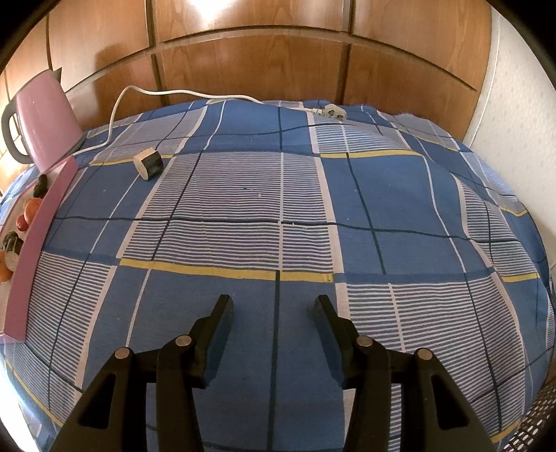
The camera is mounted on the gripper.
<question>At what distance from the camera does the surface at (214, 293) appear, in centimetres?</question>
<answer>13.0 centimetres</answer>
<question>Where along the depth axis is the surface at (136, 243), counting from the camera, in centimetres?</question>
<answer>15.3 centimetres</answer>
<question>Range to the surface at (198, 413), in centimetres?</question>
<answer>8.3 centimetres</answer>
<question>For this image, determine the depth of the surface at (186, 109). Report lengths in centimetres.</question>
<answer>32.1 centimetres</answer>
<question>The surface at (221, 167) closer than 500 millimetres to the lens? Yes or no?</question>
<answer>Yes</answer>
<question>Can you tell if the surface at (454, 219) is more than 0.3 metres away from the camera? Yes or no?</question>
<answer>No</answer>
